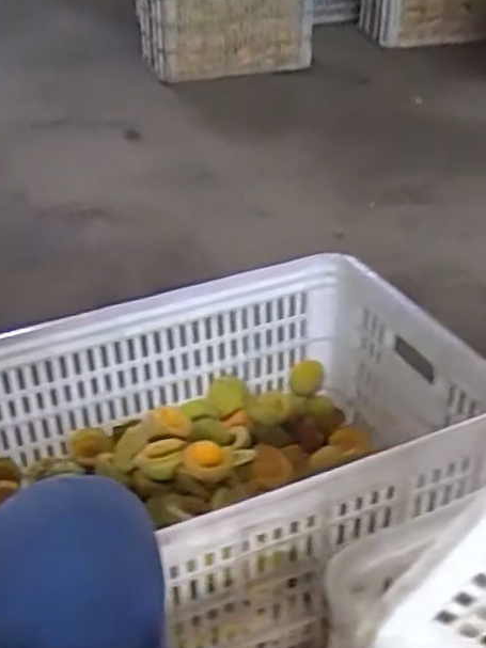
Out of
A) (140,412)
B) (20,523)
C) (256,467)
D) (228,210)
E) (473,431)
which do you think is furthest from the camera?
(228,210)

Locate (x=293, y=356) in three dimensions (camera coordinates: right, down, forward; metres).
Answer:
(0.066, 0.043, 1.046)

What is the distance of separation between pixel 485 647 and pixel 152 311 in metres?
0.510

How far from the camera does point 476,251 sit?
5.594 ft

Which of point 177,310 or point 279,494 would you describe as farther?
point 177,310

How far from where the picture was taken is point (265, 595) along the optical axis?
73.8 centimetres

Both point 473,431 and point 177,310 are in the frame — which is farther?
point 177,310

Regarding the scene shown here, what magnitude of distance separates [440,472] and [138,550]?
34.2 cm

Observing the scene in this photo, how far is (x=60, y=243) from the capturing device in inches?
62.92

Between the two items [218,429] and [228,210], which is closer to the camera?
[218,429]

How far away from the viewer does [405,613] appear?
0.471 meters

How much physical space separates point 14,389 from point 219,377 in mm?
261

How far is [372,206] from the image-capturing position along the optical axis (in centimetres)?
184.2

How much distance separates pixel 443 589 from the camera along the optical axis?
1.571 ft

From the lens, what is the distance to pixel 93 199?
1.894m

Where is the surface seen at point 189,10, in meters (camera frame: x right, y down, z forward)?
(-0.157, -0.910, 2.315)

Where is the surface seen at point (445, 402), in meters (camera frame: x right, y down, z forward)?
(0.214, 0.084, 0.844)

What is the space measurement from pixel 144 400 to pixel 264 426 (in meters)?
0.151

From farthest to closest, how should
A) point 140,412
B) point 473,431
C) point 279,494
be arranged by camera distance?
point 140,412 → point 473,431 → point 279,494

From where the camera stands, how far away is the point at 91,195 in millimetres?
1894

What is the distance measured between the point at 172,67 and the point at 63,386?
1.812 m

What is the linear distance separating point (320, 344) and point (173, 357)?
0.211m

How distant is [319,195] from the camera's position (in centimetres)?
188.9
